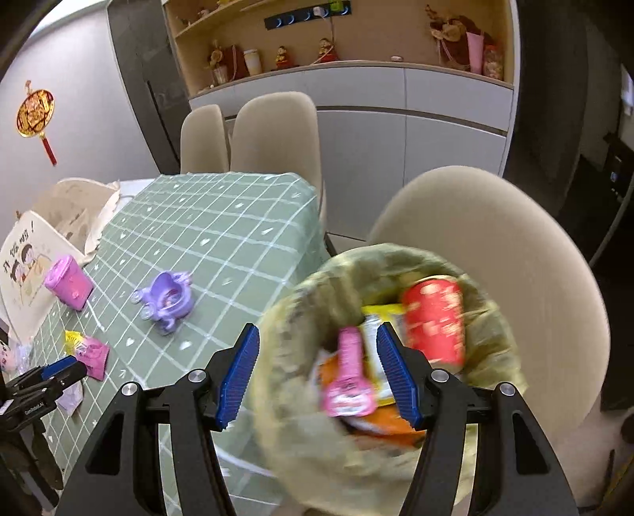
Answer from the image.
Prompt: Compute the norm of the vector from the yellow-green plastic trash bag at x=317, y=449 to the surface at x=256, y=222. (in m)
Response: Around 0.321 m, point to point.

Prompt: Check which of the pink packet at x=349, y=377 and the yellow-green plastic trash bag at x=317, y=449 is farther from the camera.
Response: The farther one is the pink packet.

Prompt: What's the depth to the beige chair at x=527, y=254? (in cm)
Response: Somewhere near 17.0 cm.

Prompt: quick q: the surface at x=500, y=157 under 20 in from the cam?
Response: No.

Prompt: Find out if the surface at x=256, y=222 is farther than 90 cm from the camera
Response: No.

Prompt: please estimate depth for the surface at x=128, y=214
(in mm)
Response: The surface at x=128, y=214 sits about 516 mm away.

